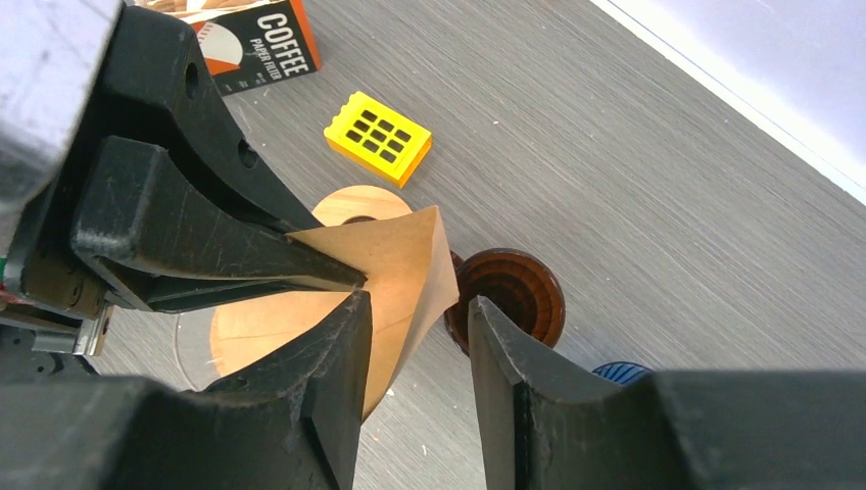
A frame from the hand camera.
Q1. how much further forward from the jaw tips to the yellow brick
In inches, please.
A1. 12.5

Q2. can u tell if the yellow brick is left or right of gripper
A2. left

